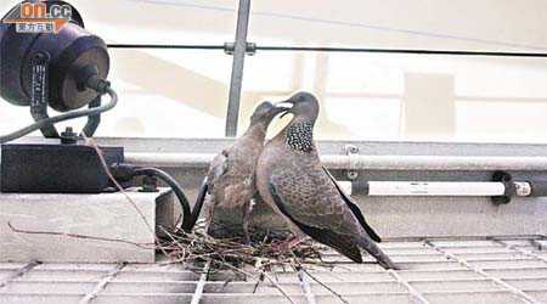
1. How far away from the viewer does the adult spotted dove seen at (311,189) sit (cm)?
Along the camera's viewing axis, the adult spotted dove seen at (311,189) is 89.9 centimeters out.
2. Tell me by how much the surface at (320,57) is farther from the camera than the juvenile dove seen at (236,170). Answer in cm.
The front-to-back separation from the juvenile dove seen at (236,170) back to the surface at (320,57) is 43.0 centimeters.
3. At what distance from the camera does the metal bracket seen at (41,94) appear (cm)?
The metal bracket seen at (41,94) lies at roughly 93.9 centimeters from the camera.
4. How far is the surface at (147,39) from me, looking through this camera (cm)?
The range from the camera to the surface at (147,39) is 129.3 centimeters.
5. Need depth of the surface at (501,230) from the camera. Answer in cm.
In camera coordinates, the surface at (501,230) has a depth of 113.9 centimeters.
6. Guess how far the surface at (455,226) is from the lens. Answer in cm.
Along the camera's viewing axis, the surface at (455,226) is 113.0 centimeters out.
